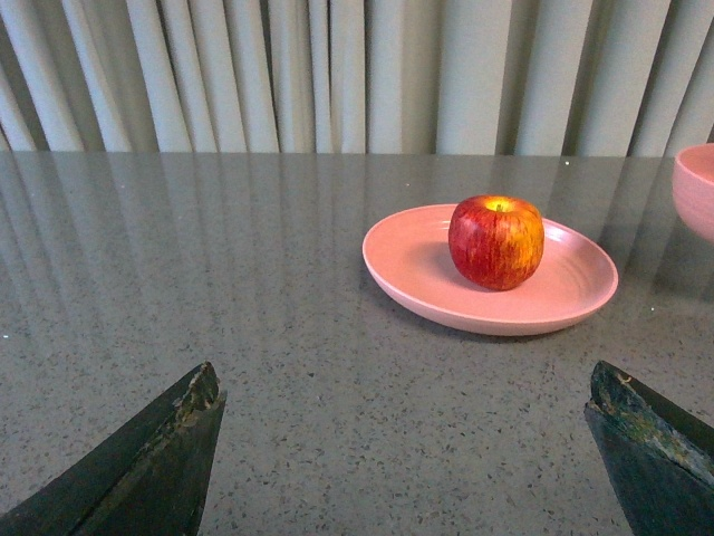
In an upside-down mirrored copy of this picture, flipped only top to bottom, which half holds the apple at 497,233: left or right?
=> right
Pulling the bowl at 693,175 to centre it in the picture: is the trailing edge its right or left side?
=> right
